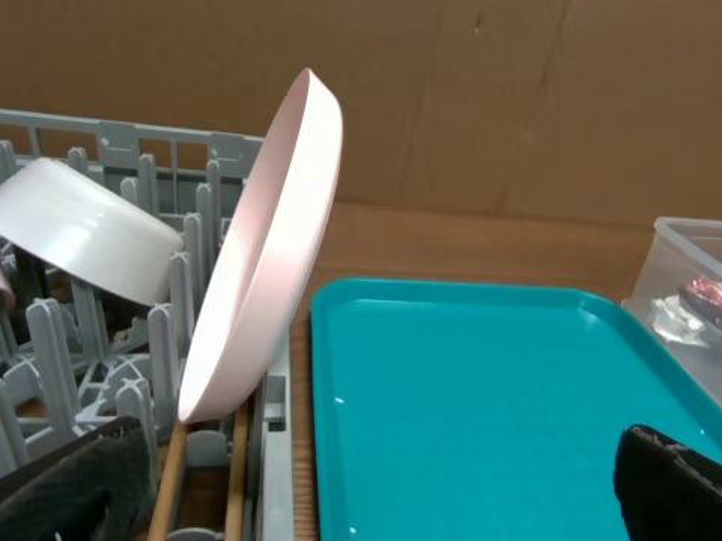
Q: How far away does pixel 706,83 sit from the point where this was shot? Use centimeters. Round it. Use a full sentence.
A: The camera sees pixel 706,83 at a depth of 59 centimetres.
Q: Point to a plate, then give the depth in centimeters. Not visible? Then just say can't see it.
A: 265,257, 17 centimetres
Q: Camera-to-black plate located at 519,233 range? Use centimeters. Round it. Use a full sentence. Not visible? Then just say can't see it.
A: can't see it
